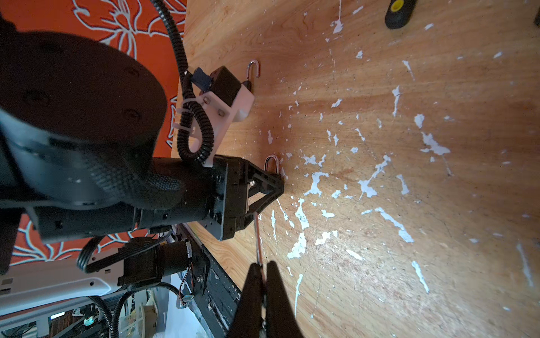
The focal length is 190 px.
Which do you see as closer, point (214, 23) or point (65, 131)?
point (65, 131)

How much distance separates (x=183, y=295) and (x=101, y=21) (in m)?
0.720

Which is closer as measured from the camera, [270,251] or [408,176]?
[408,176]

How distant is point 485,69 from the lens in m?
0.121

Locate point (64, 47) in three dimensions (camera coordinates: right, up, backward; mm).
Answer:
(-85, 46, -81)

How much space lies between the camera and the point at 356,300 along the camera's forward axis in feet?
0.559

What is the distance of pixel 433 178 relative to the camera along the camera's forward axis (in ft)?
0.447

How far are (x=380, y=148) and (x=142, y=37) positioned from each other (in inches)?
28.70

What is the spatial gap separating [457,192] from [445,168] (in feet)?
0.053

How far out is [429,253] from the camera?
135mm

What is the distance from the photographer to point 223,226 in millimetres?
160

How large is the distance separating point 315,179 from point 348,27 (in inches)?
5.87

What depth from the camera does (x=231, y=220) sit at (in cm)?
16.4

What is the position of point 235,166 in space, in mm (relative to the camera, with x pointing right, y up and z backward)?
(-24, -2, -163)

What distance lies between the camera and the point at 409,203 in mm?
146

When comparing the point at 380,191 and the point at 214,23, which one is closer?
the point at 380,191

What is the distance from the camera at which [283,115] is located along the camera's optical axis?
0.833 feet
